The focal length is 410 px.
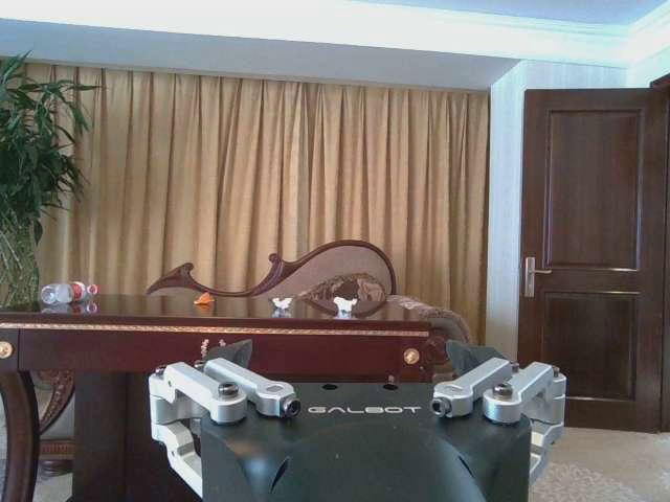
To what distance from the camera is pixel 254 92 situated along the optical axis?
3.242 m

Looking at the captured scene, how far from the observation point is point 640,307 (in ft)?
7.801

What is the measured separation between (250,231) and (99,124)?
1.408 metres

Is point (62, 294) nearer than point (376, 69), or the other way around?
point (62, 294)

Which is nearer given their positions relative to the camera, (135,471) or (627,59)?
(135,471)

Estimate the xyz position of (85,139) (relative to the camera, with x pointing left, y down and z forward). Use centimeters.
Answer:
(188.0, -87.4, 310.5)

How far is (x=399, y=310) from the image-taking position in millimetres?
1332

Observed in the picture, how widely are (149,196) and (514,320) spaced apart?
9.082 ft

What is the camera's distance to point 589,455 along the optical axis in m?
2.070

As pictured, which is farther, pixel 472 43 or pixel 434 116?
pixel 434 116

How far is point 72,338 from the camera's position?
1066 millimetres

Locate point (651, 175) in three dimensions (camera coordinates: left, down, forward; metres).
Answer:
(-1.877, -0.461, 2.379)

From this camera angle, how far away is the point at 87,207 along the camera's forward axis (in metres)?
3.108

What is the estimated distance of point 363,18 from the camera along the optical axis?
2.476 metres

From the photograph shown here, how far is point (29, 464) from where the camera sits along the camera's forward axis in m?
1.130

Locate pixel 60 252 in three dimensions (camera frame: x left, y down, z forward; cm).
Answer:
(204.9, -0.8, 306.9)

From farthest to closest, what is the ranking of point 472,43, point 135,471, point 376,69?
1. point 376,69
2. point 472,43
3. point 135,471

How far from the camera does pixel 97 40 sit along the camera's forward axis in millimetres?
2558

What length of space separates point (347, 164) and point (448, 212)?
0.917 meters

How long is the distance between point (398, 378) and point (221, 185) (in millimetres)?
2487

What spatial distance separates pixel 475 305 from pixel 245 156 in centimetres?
224.4

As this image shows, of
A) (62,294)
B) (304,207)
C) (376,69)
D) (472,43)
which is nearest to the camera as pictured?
(62,294)

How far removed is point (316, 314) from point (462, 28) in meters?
2.238
